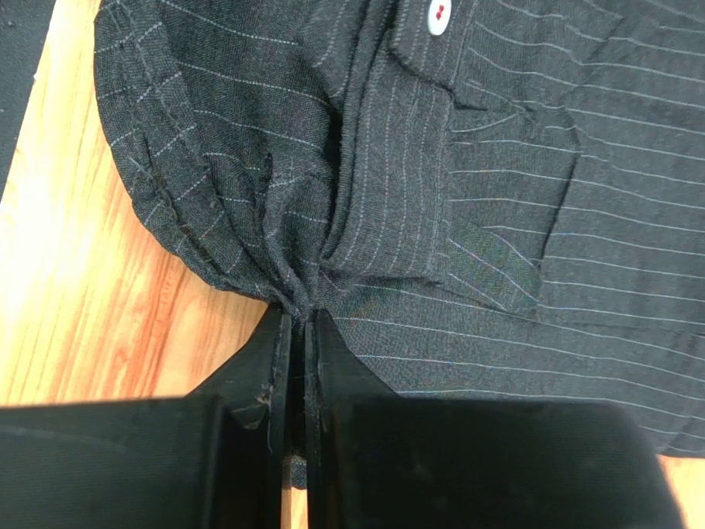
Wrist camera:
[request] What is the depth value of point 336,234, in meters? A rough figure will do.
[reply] 0.16 meters.
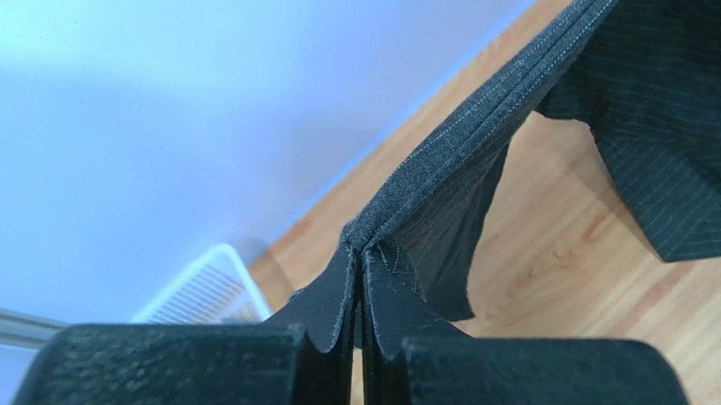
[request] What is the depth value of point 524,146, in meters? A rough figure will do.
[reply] 0.65 meters.
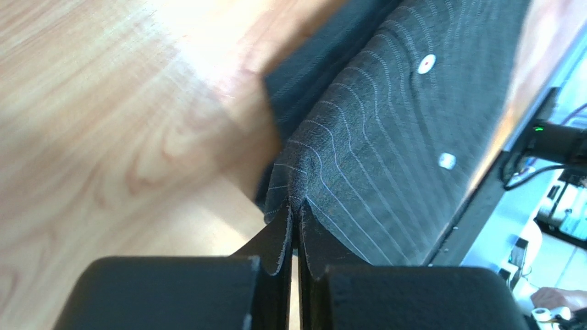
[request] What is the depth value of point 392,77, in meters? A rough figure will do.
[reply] 0.20 meters.
